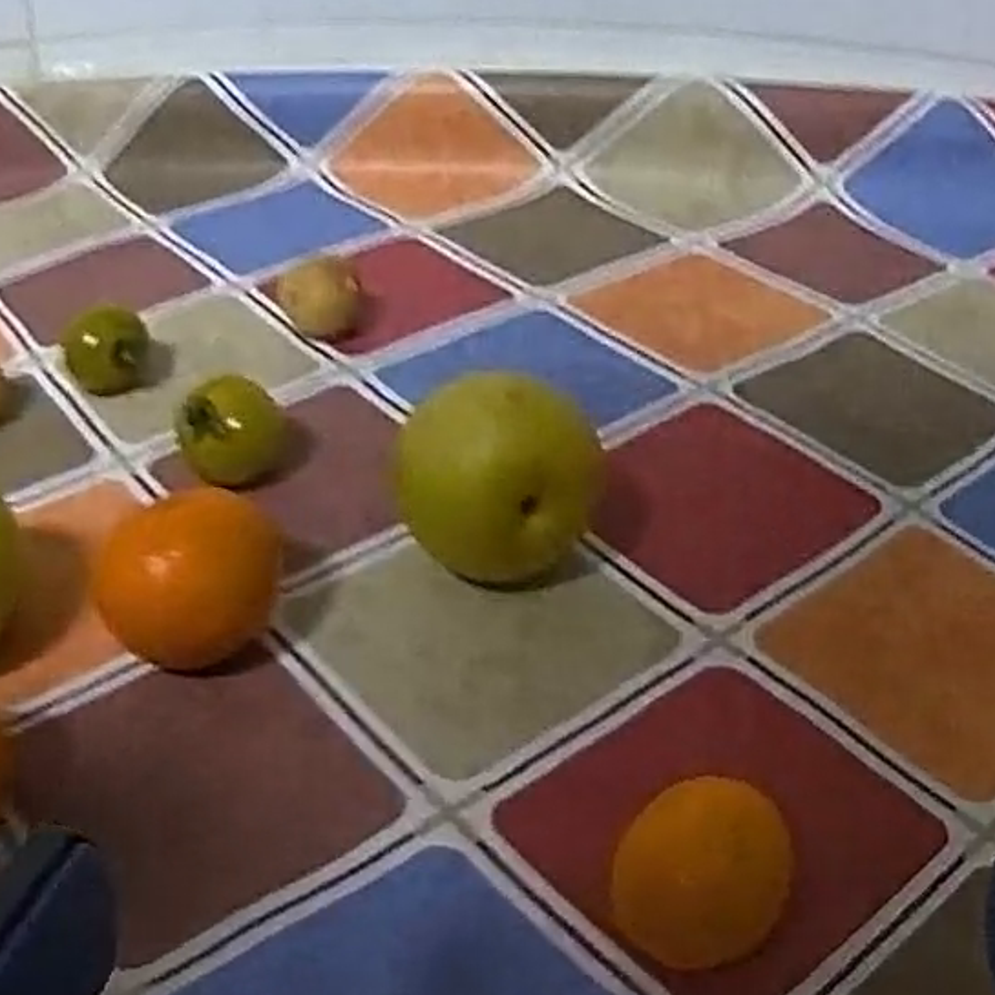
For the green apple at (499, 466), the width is 1.8 inches.
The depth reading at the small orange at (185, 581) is 8.8 inches.
